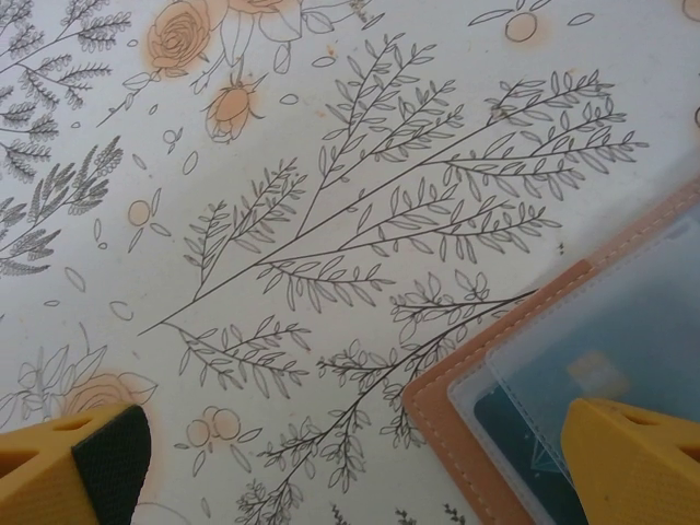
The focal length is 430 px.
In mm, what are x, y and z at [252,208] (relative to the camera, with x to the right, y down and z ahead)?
(-29, -17, 136)

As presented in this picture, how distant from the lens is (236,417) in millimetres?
130

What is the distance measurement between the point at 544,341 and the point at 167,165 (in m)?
0.129

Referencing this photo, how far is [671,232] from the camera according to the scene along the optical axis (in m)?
0.093

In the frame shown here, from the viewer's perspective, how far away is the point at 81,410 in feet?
0.484

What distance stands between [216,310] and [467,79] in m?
0.101

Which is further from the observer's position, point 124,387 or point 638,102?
point 124,387

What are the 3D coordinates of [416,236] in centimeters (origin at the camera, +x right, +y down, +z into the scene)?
(2.0, -0.7, 11.9)

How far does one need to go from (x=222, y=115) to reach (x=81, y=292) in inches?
3.20

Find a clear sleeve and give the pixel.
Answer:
(613, 317)

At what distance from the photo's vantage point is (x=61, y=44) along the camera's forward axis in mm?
170

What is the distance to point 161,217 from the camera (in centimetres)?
14.6

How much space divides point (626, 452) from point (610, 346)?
0.090 ft

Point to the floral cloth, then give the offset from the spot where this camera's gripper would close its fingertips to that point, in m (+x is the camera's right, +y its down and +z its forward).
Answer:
(328,219), offset (-0.007, -0.048, 0.034)

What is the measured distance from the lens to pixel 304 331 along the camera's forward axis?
0.413ft

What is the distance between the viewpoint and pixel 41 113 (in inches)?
6.68

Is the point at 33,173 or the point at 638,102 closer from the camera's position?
the point at 638,102

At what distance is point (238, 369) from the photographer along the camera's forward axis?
0.430 ft
